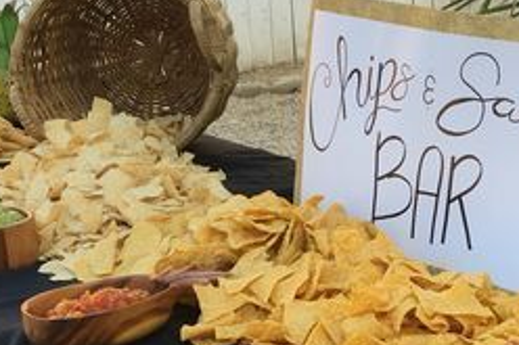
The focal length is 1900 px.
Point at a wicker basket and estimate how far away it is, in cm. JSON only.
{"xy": [124, 47], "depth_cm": 278.1}
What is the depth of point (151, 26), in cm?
277.9
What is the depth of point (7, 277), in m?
2.179
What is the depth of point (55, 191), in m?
2.327
